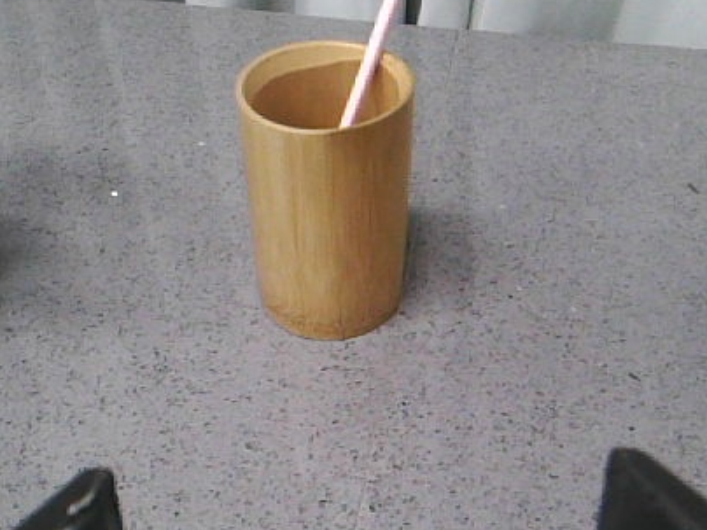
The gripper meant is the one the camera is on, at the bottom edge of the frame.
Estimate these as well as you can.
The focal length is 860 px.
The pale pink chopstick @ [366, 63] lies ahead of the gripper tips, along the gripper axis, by 31.8 cm.
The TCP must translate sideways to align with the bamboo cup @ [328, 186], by 1.7 cm left.
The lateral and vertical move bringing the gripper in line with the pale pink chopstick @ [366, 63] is 0.0 cm left and 2.7 cm up.
